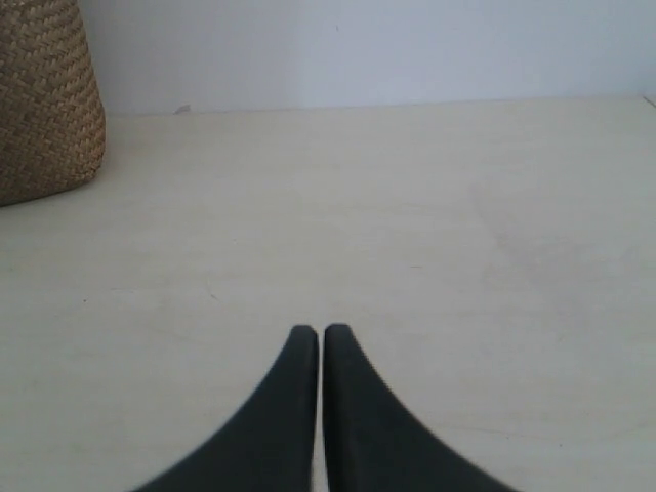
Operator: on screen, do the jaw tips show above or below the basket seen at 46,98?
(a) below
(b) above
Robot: a
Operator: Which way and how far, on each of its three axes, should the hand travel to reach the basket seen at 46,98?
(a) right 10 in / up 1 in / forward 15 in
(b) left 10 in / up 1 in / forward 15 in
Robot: b
